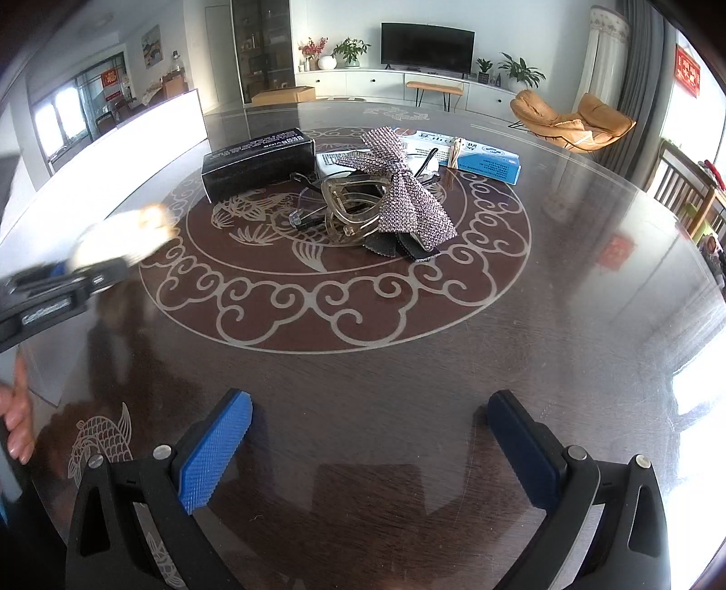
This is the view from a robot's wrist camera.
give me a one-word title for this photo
tabletop
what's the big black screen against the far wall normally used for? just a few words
watching shows and movies
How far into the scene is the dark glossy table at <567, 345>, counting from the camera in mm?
About 136 millimeters.
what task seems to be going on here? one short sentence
a gripper seems to be set up to handle the small items piled on the table.
